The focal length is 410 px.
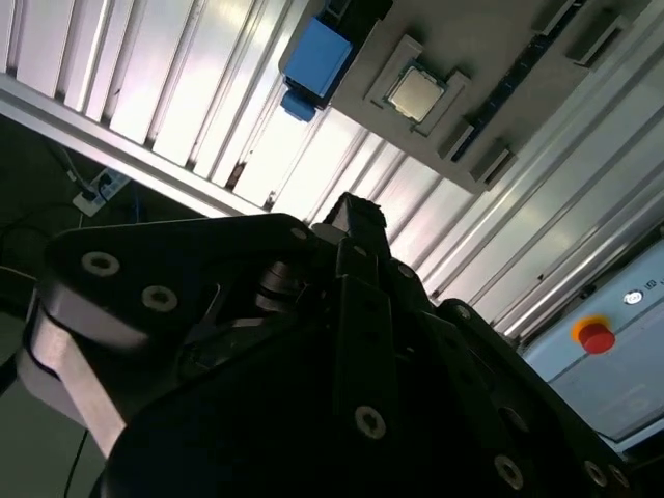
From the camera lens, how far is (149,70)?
337 millimetres

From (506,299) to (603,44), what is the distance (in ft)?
0.83

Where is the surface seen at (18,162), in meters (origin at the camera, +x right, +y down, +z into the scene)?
(-0.984, -0.267, 1.283)

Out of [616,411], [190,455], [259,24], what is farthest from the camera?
[616,411]

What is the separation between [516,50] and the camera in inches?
12.11

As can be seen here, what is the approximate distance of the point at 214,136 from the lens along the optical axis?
1.194ft

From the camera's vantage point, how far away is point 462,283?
1.424ft

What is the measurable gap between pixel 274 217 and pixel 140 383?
5.8 centimetres

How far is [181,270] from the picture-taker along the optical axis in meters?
0.08

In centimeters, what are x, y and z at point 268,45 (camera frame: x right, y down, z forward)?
(-4.9, -15.9, 32.2)

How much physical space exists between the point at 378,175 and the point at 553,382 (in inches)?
12.10

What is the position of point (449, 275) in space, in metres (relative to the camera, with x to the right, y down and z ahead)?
(0.125, 0.030, 0.430)

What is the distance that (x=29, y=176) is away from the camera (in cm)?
130.7

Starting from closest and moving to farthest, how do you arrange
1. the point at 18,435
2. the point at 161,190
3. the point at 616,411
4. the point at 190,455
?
the point at 190,455
the point at 161,190
the point at 616,411
the point at 18,435

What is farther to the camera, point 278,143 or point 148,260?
point 278,143

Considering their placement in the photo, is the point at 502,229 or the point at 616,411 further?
the point at 616,411

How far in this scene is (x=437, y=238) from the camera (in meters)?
0.41

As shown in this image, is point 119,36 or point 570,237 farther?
point 570,237

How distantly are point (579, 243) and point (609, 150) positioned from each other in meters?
0.09

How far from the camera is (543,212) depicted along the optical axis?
38.6 centimetres

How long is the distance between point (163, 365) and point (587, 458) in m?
0.09

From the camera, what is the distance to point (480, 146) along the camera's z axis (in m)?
0.34

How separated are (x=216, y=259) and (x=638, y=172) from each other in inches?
16.14
